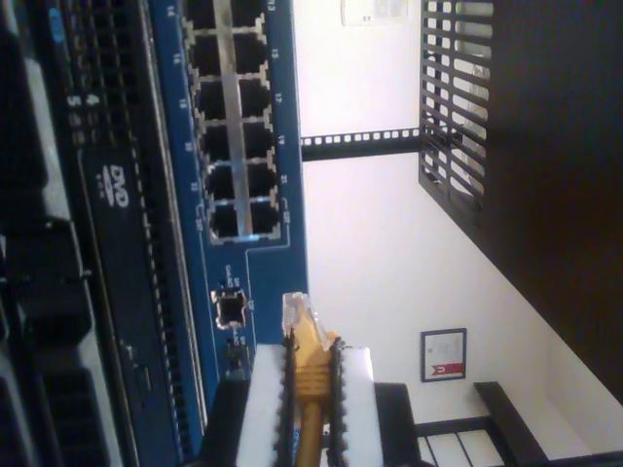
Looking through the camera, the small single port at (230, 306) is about 0.223 m away.
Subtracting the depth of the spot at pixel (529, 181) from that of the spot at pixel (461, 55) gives 0.104 m.
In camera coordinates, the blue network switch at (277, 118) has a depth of 0.201 m.
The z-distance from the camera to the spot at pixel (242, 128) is 0.201 m.
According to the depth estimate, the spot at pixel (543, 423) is 3.384 m from the camera.
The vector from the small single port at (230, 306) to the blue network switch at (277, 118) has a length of 0.073 m.
